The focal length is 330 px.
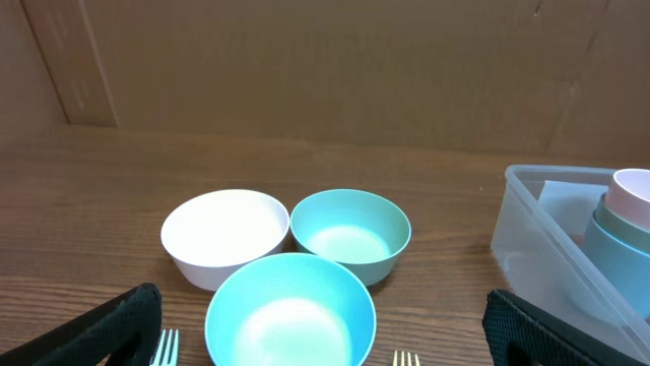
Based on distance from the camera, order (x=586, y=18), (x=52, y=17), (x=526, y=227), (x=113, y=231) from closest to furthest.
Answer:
(x=526, y=227)
(x=113, y=231)
(x=586, y=18)
(x=52, y=17)

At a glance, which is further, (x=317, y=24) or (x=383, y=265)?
(x=317, y=24)

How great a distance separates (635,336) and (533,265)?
4.15 inches

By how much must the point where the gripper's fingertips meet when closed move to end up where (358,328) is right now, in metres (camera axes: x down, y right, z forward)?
(0.077, 0.025, 0.157)

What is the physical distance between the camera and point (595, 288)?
7.89 inches

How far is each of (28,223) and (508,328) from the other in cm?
49.1

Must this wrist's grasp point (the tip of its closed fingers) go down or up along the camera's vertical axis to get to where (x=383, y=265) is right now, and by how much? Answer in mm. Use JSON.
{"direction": "down", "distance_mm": 39}

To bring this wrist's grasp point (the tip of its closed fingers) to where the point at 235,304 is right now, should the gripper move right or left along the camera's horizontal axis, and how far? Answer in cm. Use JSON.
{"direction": "left", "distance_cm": 7.1}

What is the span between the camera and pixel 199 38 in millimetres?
545

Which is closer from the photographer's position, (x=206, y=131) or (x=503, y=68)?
(x=503, y=68)

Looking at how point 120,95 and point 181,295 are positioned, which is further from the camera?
point 120,95

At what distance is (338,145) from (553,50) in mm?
376

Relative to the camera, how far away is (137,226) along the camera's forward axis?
38.4 cm

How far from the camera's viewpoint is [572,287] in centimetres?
22.1

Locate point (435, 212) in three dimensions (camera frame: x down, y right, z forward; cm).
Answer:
(3.8, 14.3, 43.4)

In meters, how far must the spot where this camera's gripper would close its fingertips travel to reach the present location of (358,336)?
0.176

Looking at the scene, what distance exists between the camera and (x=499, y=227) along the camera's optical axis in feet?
1.151

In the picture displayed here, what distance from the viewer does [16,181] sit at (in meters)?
0.456

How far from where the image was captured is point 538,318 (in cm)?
7.4

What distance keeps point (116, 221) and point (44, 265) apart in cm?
8.1

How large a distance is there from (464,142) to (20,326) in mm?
637

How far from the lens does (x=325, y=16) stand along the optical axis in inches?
20.29

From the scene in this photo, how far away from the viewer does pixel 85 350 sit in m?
0.066

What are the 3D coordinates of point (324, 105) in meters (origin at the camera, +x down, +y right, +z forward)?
(-0.141, -0.003, 0.588)

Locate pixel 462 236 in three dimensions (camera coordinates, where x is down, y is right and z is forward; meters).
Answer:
(0.062, 0.163, 0.394)

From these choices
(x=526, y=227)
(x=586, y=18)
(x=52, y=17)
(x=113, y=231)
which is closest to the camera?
(x=526, y=227)

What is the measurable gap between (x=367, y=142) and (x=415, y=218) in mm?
234
